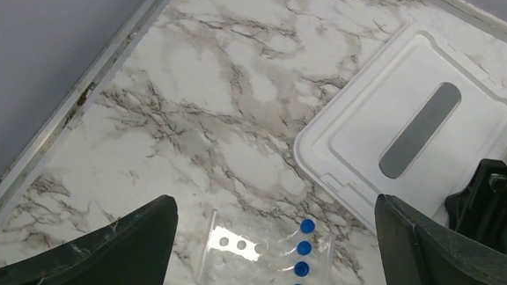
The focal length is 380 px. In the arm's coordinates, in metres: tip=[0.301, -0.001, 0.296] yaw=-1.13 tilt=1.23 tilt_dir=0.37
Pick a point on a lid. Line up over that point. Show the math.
Lid: pixel (421, 118)
Spot straight below the gripper: (239, 262)
Offset right in the image ≈ 0.223 m
Offset up in the image ≈ 0.180 m
Image right, in the arm's axes = (cos(yaw), sin(yaw)) = (cos(-1.13), sin(-1.13)) = (0.427, -0.904)
Image up, in the arm's axes = (-sin(yaw), cos(yaw)) = (0.904, 0.427)
Move = offset right × image right + offset up × image up = 0.223 × (0.427, -0.904) + 0.180 × (0.904, 0.427) = (0.258, -0.125) m
Target = tip + move = (0.301, -0.001) + (0.258, -0.125) = (0.559, -0.126) m
Length of the move = √(0.258² + (-0.125)²) = 0.287 m
Lined up already (within 0.02 m)? 0.287 ≥ 0.02, so no
